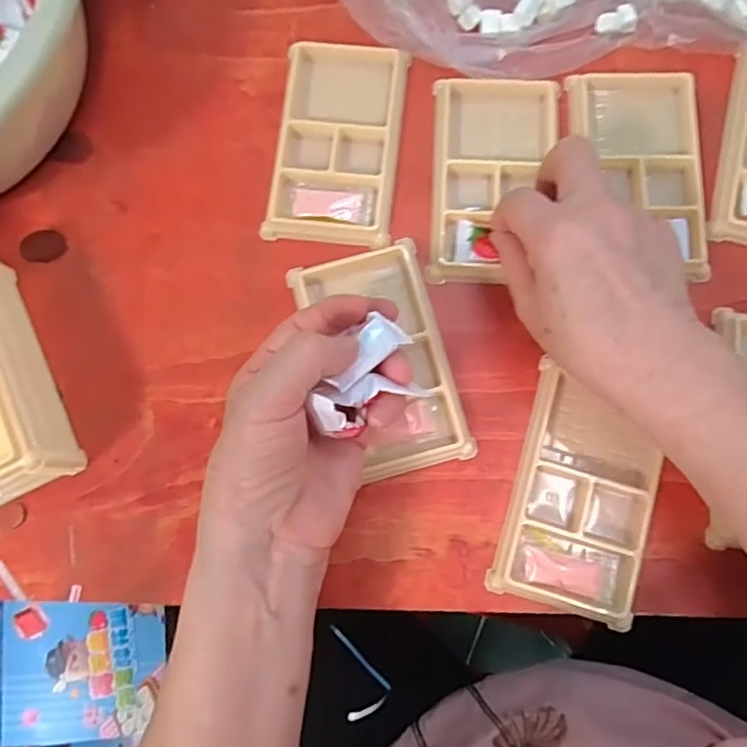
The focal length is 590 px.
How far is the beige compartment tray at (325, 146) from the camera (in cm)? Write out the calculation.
Edge pixels: (346, 44), (324, 242)
Physical size ≈ 12.8 cm
Size in pixels = √((346 − 324)² + (242 − 44)²) = 199 px
Distance = focal length × physical size / size in pixels = 590 × 12.8 / 199 = 37.9 cm
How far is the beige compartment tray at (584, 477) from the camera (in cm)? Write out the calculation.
Edge pixels: (550, 358), (491, 592)
Physical size ≈ 13.7 cm
Size in pixels = √((550 − 491)² + (592 − 358)²) = 241 px
Distance = focal length × physical size / size in pixels = 590 × 13.7 / 241 = 33.5 cm
